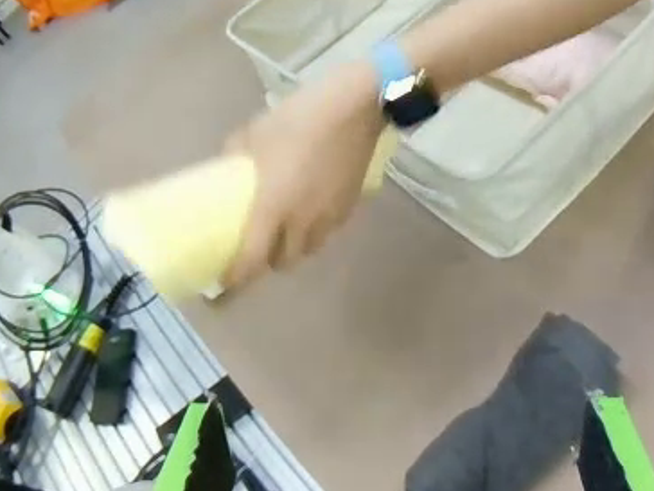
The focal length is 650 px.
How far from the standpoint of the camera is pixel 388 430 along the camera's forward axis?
601 millimetres

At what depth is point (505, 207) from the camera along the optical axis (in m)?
0.570

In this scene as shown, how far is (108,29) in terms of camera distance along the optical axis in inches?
119.70

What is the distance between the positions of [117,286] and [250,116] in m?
0.364

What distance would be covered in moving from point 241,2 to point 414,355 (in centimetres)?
71.9

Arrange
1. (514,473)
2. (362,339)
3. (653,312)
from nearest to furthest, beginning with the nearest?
(514,473) < (653,312) < (362,339)

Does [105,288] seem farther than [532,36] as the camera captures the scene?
Yes

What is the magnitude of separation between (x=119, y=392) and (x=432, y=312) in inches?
20.95

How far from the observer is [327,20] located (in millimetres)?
877

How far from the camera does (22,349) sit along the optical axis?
0.981 m

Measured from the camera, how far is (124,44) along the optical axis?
2.885 meters

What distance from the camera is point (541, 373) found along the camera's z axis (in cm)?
49.6

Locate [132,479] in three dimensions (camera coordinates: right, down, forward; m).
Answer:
(-0.281, 0.327, 0.861)

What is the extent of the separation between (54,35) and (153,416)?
3.051m

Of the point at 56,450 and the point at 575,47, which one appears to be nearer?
the point at 575,47

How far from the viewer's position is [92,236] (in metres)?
1.142

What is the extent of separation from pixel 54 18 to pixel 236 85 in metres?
3.049

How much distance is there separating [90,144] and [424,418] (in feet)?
2.390

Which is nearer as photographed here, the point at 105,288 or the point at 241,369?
the point at 241,369

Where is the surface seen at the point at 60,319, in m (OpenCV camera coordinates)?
(-0.449, 0.124, 1.036)

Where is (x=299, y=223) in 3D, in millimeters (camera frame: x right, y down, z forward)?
(-20, -15, 454)

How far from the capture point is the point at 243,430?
0.824 meters

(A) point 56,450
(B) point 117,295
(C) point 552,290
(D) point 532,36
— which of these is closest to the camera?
(D) point 532,36
